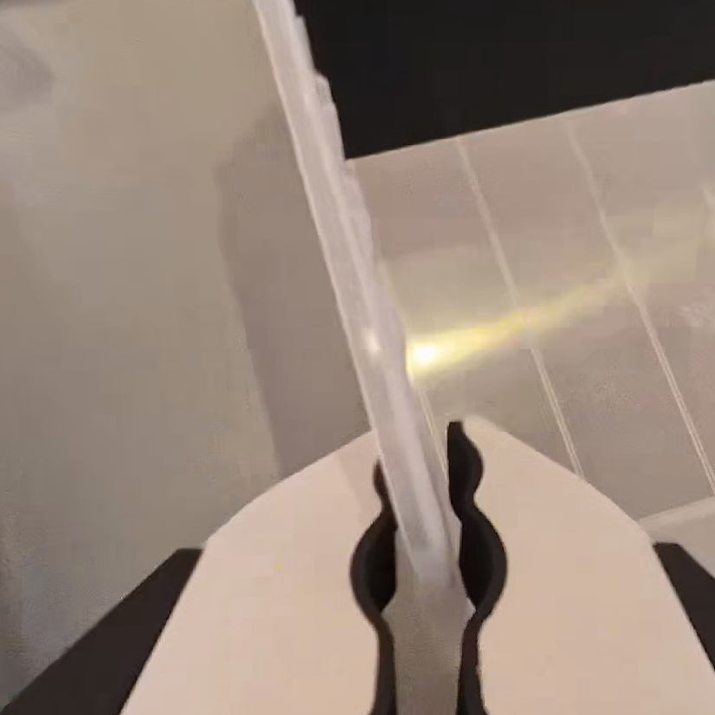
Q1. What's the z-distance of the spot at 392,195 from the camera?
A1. That's 21.9 cm.

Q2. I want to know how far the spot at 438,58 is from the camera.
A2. 19.8 cm, roughly.

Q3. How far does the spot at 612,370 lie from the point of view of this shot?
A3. Maybe 19.9 cm.

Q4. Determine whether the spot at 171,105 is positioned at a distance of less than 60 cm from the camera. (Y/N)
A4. Y

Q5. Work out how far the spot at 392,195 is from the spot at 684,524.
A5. Estimated: 12.9 cm.

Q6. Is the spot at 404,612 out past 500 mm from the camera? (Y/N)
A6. N

